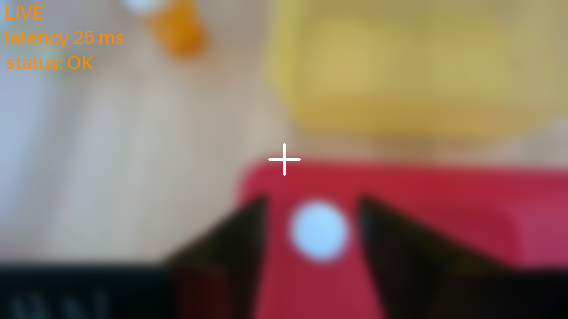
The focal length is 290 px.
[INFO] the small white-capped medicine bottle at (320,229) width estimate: 29 mm.
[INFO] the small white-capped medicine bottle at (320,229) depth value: 139 mm.
